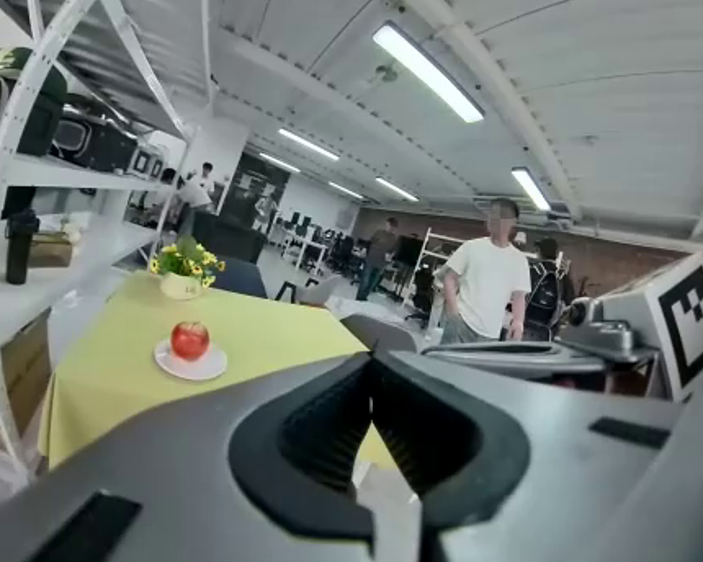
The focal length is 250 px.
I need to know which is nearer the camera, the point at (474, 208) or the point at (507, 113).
point at (507, 113)
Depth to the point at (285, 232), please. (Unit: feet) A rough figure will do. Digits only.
16
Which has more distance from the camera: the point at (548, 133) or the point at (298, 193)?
point at (298, 193)
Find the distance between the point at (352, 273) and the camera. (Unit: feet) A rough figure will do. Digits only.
17
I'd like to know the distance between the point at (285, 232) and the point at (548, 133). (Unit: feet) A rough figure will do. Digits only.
15
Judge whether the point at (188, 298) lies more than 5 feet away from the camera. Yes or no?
No.
